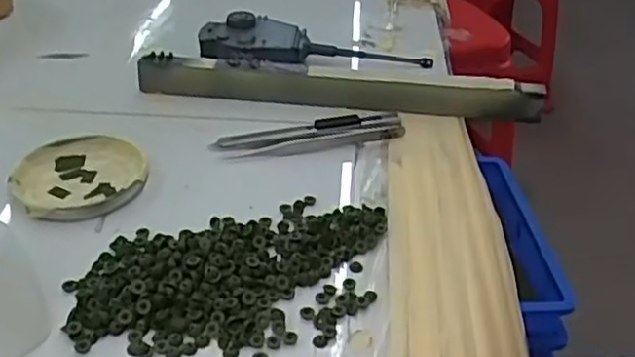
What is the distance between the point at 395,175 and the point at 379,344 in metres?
0.133

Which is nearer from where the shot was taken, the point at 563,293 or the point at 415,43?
the point at 415,43

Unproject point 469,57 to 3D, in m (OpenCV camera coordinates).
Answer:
(0.317, -0.252, 1.457)

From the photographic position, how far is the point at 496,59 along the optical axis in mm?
1514

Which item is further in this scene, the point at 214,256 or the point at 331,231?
the point at 331,231

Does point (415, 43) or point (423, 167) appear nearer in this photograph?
point (423, 167)

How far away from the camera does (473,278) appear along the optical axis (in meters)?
0.360

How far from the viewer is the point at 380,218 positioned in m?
0.396

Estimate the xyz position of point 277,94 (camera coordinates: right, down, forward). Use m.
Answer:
(-0.030, -0.063, 0.524)

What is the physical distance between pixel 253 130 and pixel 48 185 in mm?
140

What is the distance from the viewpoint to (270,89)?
1.708 feet

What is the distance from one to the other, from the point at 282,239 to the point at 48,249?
0.125 meters

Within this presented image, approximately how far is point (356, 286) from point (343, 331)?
3.1 centimetres

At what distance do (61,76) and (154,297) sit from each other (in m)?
0.298

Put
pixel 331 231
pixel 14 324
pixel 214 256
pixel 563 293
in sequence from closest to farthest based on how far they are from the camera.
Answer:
pixel 14 324, pixel 214 256, pixel 331 231, pixel 563 293

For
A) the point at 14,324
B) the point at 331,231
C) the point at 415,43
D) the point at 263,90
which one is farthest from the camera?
the point at 415,43

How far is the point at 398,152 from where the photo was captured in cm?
46.5

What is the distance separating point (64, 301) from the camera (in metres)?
0.346

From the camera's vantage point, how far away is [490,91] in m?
0.497

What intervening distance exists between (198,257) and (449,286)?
0.126 m

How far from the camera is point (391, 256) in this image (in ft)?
1.228

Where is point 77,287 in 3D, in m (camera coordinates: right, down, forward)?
(-0.122, 0.055, 0.357)

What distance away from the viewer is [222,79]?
51.9 cm
